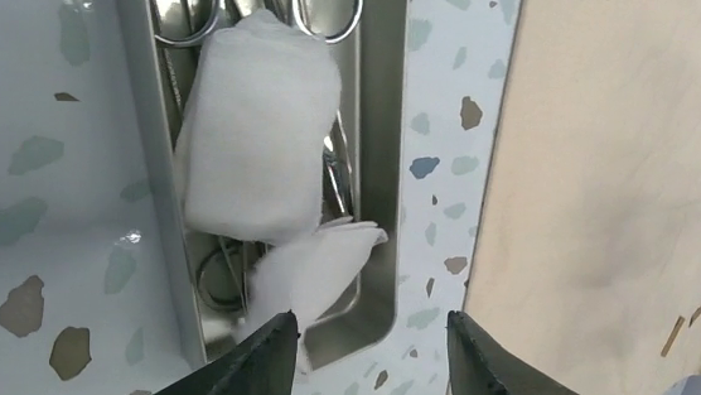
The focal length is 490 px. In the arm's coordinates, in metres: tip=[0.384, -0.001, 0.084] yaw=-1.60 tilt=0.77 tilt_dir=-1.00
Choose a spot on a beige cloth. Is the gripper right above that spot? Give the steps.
Beige cloth: pixel (648, 117)
Going straight down, the gripper lands at: (297, 260)
Offset right in the picture ≈ 0.324 m
Offset up in the picture ≈ 0.007 m
Picture right, in the arm's axes = (cos(yaw), sin(yaw)) = (cos(-1.60), sin(-1.60)) = (-0.029, -1.000)
Picture up, in the arm's axes = (-sin(yaw), cos(yaw)) = (1.000, -0.029)
Move = offset right × picture right + offset up × picture up = 0.324 × (-0.029, -1.000) + 0.007 × (1.000, -0.029) = (-0.002, -0.324) m
New position = tip + move = (0.384, -0.001) + (-0.002, -0.324) = (0.382, -0.325) m
Distance to move = √((-0.002)² + (-0.324)²) = 0.324 m
Lined up (within 0.02 m)? 0.324 ≥ 0.02, so no
